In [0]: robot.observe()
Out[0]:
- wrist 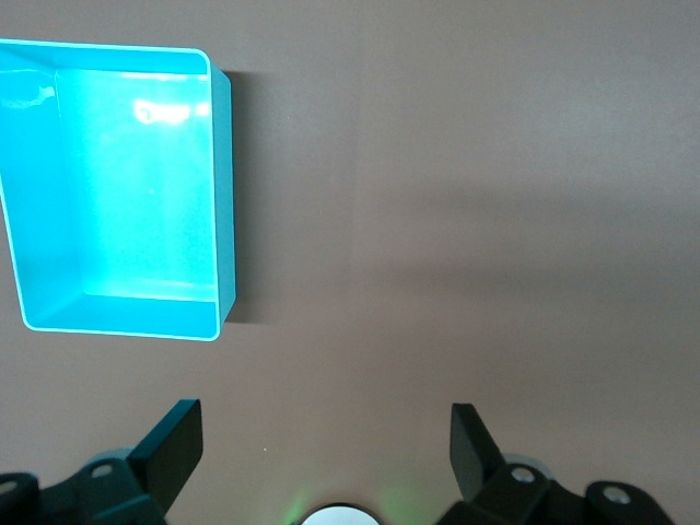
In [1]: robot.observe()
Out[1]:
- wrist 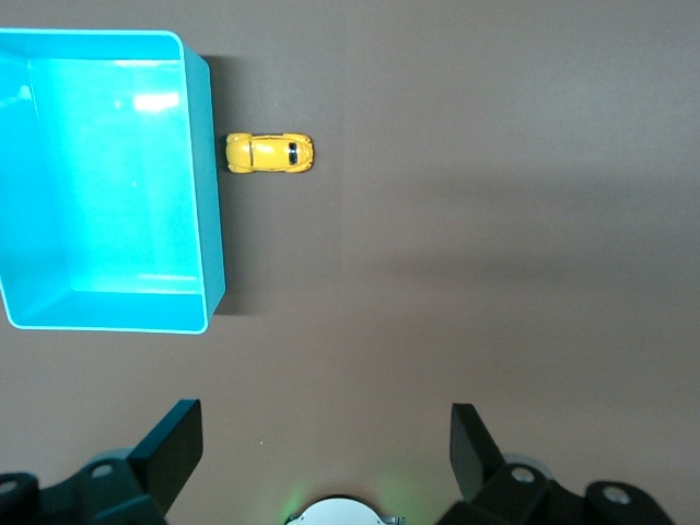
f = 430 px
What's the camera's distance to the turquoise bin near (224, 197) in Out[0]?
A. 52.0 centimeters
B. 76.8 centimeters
A

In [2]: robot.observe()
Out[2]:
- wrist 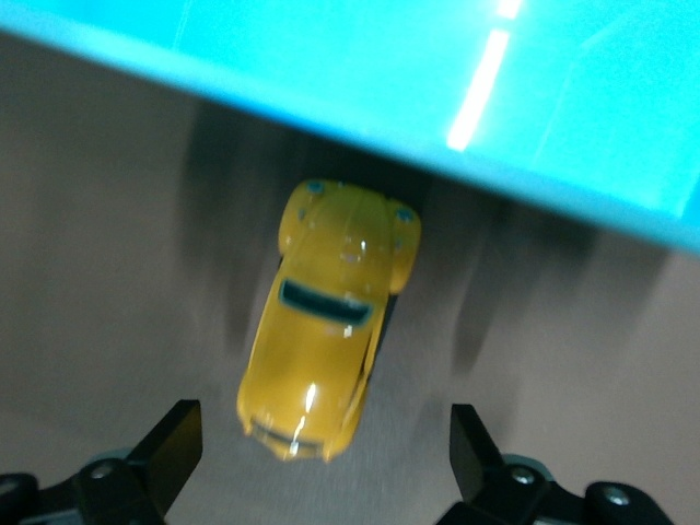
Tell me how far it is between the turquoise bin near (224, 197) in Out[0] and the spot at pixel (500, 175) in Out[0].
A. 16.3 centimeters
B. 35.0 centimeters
B

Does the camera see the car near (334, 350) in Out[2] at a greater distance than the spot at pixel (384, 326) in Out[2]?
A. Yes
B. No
B

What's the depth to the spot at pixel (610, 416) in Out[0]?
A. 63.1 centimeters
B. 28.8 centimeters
A

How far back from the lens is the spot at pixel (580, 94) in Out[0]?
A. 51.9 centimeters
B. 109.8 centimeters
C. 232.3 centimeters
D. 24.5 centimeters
A

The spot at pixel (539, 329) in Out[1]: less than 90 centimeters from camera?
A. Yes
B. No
A

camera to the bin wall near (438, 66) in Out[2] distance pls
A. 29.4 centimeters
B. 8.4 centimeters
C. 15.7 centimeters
C

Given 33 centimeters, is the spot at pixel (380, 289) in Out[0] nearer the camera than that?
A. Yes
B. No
B

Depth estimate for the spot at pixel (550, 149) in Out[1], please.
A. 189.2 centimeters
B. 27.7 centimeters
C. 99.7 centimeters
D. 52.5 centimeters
D

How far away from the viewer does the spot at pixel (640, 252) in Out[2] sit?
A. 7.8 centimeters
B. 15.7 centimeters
B

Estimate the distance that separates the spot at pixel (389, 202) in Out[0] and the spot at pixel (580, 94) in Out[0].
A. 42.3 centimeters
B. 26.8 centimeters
B

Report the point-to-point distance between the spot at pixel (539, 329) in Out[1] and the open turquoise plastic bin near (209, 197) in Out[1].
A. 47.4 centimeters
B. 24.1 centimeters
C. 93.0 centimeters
A

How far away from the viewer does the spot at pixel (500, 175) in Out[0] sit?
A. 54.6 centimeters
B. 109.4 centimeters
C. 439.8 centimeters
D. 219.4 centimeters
A

